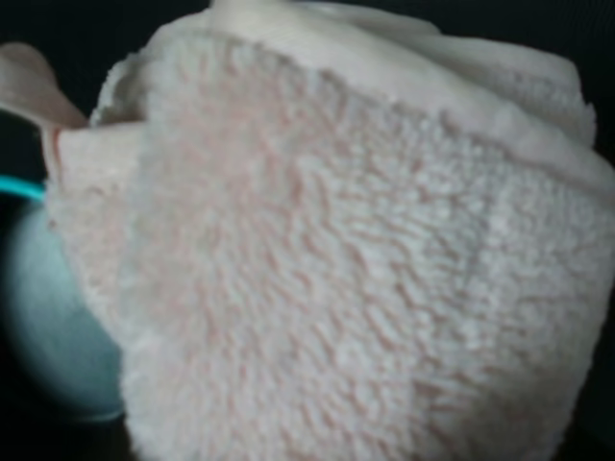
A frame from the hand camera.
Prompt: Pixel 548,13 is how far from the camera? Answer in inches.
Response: Roughly 8.4 inches.

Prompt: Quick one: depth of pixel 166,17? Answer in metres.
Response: That's 0.226 metres.

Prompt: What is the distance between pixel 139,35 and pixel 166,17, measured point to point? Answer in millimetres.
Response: The distance is about 13 millimetres.

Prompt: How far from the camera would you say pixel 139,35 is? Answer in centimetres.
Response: The depth is 22.9 centimetres.

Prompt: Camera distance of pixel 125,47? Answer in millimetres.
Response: I'd say 230 millimetres.

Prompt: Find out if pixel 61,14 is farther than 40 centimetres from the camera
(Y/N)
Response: N

